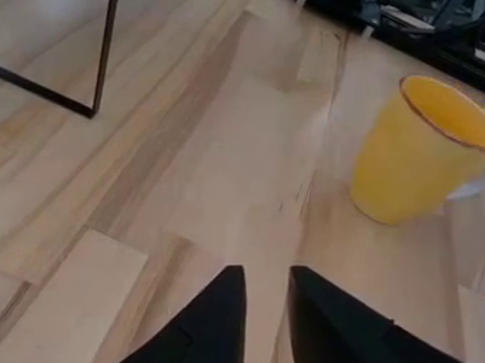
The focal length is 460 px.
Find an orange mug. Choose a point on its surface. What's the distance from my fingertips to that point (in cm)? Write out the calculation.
Where the fingertips would meet: pixel (274, 292), depth ~ 11.0 cm
Orange mug: pixel (430, 153), depth ~ 32.7 cm
Forward = object depth - fingertip depth = 32.7 - 11.0 = 21.7 cm
Right of the fingertips ~ 13.1 cm
Down from the fingertips ~ -6.1 cm
Total distance = sqrt(forward**2 + right**2 + down**2) = sqrt(21.7**2 + 13.1**2 + (-6.1)**2) = 26.1 cm
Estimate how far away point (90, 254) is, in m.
0.282
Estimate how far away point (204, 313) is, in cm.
7.9
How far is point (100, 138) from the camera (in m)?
0.352
